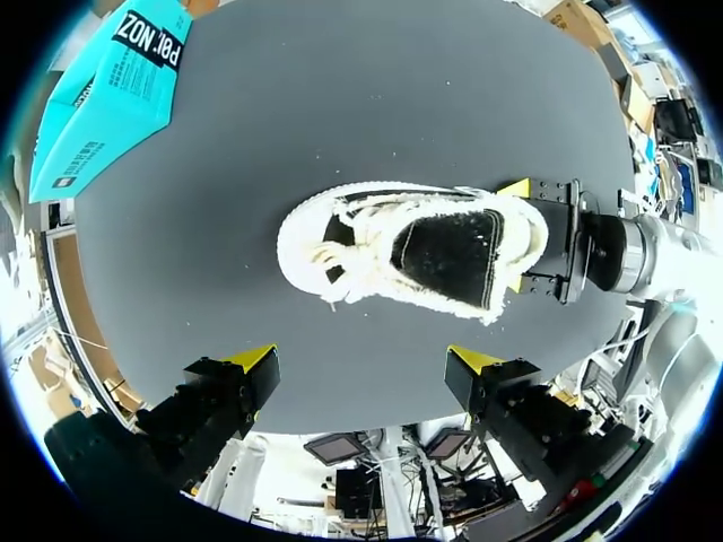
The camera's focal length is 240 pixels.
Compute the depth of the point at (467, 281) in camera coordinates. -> About 5.1in
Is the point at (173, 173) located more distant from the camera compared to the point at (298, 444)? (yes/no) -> No
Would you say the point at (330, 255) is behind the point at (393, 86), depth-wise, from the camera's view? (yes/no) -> No
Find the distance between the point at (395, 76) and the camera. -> About 7.5in
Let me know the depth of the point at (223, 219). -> About 8.7in
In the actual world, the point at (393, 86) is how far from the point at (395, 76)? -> About 0.6in
